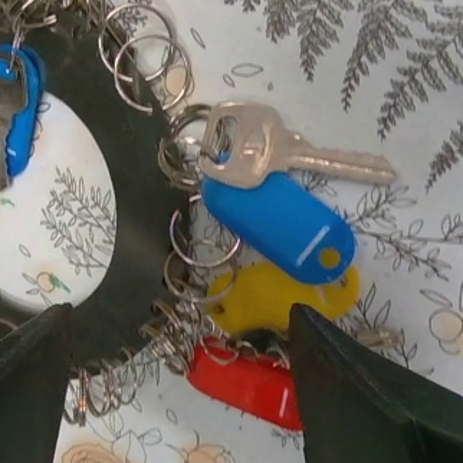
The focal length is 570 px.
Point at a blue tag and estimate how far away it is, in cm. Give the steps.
Pixel: (278, 219)
Endpoints: (255, 248), (302, 188)
Apparent size = √((302 − 255)² + (248 − 188)²) = 76 px
Real size ≈ 2.2 cm
Depth = focal length × real size / apparent size = 570 × 2.2 / 76 = 16.5 cm
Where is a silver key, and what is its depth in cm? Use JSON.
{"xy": [3, 97], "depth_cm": 19.5}
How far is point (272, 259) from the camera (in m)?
0.164
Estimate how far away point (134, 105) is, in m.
0.180
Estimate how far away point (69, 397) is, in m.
0.227
